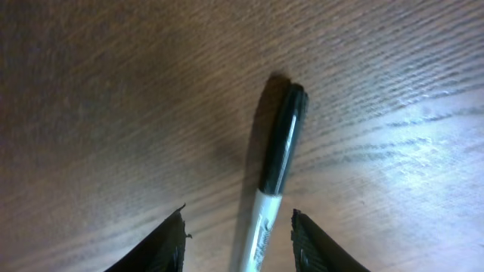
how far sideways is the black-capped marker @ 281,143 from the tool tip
right 0.8 inches
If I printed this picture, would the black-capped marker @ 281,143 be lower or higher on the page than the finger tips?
higher
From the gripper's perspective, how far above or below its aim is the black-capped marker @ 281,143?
up 0.8 inches
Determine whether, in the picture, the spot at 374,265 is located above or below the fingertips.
below
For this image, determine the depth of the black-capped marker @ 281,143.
4.4 inches
